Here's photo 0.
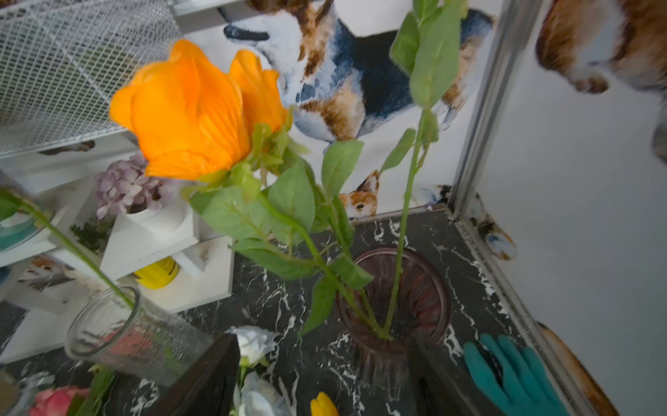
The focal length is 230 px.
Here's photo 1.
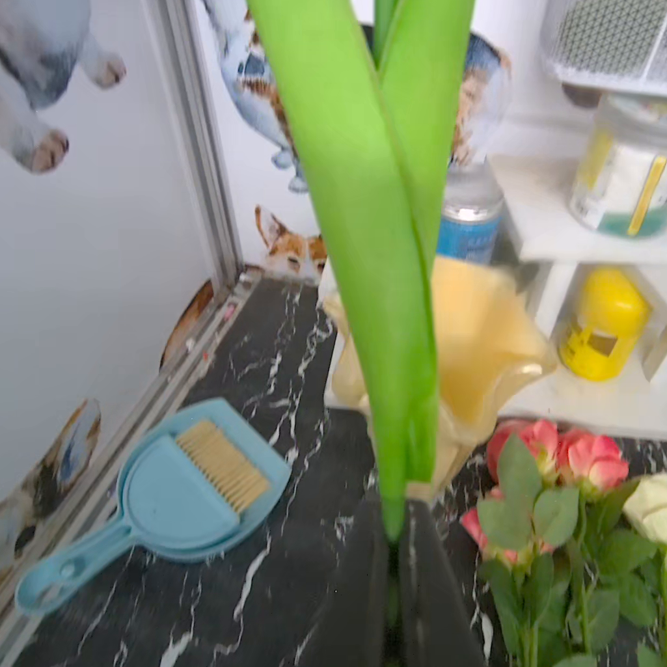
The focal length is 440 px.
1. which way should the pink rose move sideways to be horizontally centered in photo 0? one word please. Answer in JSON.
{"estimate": "right"}
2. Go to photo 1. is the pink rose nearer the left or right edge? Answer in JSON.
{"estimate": "right"}
